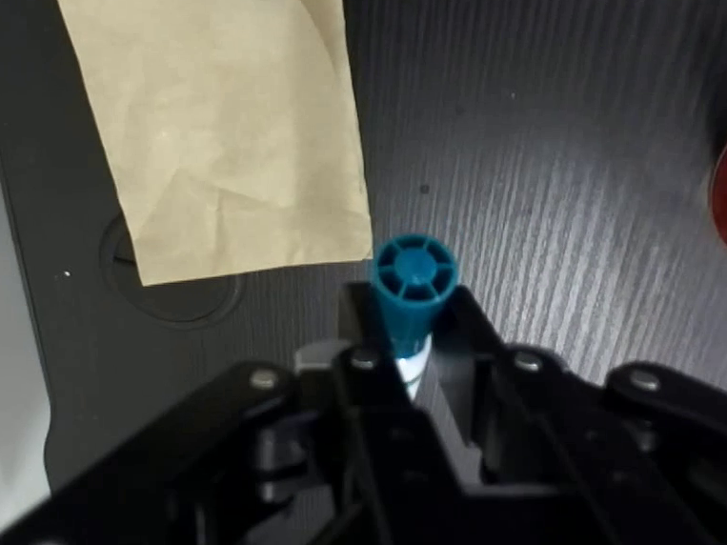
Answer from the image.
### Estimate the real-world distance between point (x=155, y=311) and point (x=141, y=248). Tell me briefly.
Looks like 4.1 cm.

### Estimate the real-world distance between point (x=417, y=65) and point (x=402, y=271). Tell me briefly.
Looks like 13.6 cm.

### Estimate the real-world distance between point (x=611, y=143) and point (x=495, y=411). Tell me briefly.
Looks like 18.5 cm.

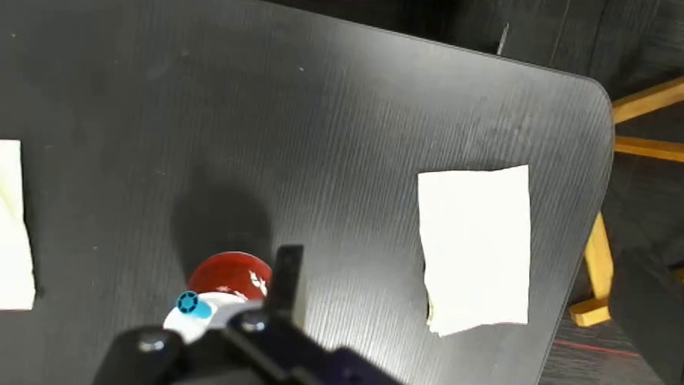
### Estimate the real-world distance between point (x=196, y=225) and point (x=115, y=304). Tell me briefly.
Looks like 11.8 cm.

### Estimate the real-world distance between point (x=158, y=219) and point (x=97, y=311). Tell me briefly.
Looks like 11.6 cm.

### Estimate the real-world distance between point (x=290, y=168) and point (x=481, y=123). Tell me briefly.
Looks like 18.3 cm.

